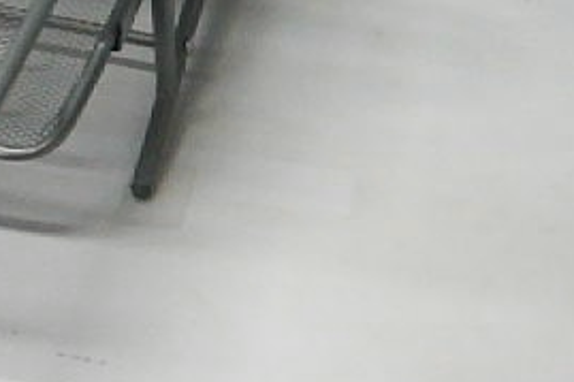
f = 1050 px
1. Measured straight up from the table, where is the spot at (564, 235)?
0.0 centimetres
